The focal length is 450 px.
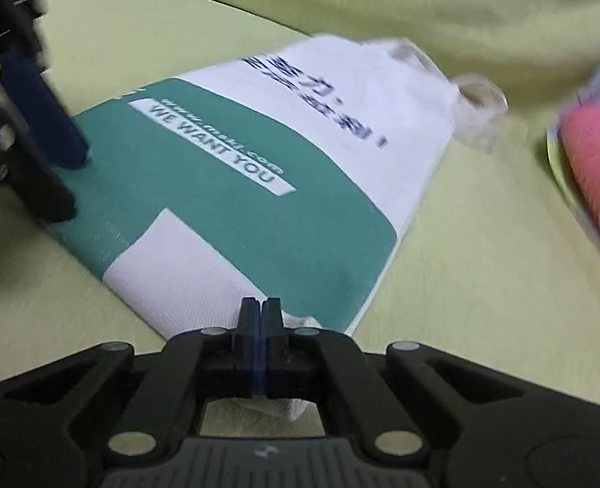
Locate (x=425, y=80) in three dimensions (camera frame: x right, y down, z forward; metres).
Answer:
(0.117, -0.146, 0.389)

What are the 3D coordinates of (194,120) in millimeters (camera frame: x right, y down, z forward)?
(-55, -65, 231)

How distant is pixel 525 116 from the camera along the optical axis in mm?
625

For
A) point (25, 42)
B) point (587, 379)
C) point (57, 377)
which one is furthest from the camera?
point (587, 379)

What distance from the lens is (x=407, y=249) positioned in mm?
270

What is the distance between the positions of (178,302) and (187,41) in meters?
0.30

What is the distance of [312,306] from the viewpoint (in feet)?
0.62

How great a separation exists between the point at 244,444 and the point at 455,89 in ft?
1.32

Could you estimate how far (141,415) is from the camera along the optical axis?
0.07 meters

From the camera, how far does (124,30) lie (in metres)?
0.35

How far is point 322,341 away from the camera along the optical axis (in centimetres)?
10.4

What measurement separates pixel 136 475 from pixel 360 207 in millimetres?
199

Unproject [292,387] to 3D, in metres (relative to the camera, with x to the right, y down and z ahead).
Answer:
(-0.001, 0.032, 0.101)

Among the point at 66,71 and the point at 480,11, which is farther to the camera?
the point at 480,11

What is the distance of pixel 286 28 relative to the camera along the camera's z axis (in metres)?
0.54

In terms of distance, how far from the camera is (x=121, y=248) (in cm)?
17.1

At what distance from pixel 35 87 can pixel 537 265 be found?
363mm

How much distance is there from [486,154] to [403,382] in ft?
1.53

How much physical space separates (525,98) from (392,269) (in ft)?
1.66

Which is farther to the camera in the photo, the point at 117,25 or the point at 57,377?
the point at 117,25

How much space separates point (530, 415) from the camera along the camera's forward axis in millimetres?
61

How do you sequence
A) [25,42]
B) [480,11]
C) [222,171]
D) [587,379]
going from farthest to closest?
1. [480,11]
2. [587,379]
3. [222,171]
4. [25,42]

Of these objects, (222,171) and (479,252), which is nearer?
(222,171)
